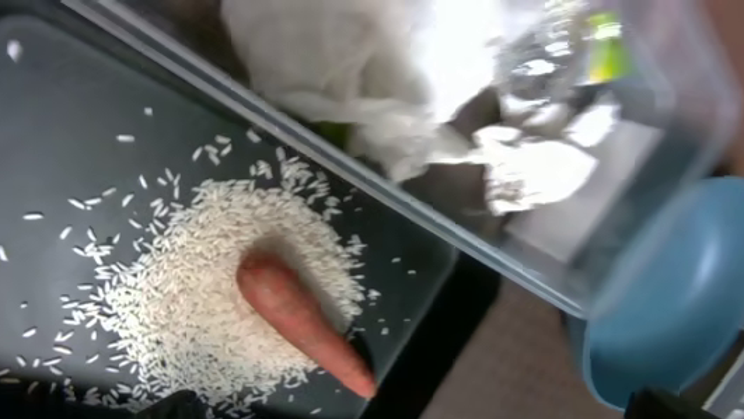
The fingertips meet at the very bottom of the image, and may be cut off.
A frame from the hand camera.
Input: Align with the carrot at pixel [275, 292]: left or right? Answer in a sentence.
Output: To bring the tool in line with the carrot at pixel [275, 292], nudge it left.
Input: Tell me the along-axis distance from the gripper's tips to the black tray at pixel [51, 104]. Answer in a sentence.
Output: Depth-wise, along the approach, the black tray at pixel [51, 104] lies in front of the fingers by 121 millimetres.
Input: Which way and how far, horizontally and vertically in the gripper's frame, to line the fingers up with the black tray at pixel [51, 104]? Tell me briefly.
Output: Shift 148 millimetres to the left and 46 millimetres up.
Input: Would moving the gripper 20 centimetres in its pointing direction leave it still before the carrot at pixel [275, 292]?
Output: No.
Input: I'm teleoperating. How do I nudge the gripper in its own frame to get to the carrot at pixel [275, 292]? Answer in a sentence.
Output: Move the gripper 68 millimetres to the left, 44 millimetres down and 122 millimetres forward.
